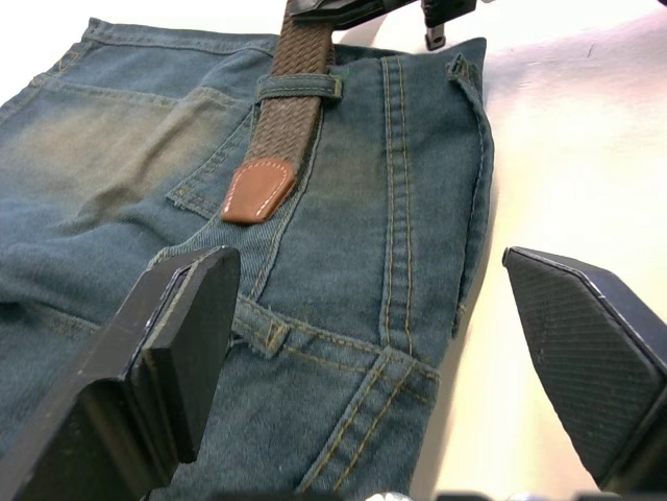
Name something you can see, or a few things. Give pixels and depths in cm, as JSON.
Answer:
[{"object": "braided belt", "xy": [291, 116], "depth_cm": 21.3}, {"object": "denim shorts", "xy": [344, 261], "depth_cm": 16.5}]

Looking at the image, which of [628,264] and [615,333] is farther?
[628,264]

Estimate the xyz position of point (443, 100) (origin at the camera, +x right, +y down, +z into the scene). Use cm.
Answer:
(5.4, -7.3, 20.1)

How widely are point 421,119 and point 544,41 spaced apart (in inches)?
3.82

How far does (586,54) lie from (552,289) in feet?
0.646

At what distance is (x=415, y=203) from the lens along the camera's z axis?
0.581ft

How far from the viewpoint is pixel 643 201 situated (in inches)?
6.55

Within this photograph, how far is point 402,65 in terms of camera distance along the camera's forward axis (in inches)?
8.54

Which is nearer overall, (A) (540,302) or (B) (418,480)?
(A) (540,302)

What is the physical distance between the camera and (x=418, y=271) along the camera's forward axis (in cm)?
15.7

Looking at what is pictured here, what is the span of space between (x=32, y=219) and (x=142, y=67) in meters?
0.142

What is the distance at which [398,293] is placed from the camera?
0.152m

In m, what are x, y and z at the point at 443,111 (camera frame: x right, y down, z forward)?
(0.053, -0.067, 0.198)

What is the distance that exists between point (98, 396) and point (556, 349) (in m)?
0.081

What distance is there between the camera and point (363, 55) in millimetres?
247

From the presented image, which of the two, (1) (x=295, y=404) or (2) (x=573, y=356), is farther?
(1) (x=295, y=404)

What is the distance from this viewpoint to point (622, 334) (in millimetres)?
64

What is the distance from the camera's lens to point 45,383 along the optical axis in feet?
0.498
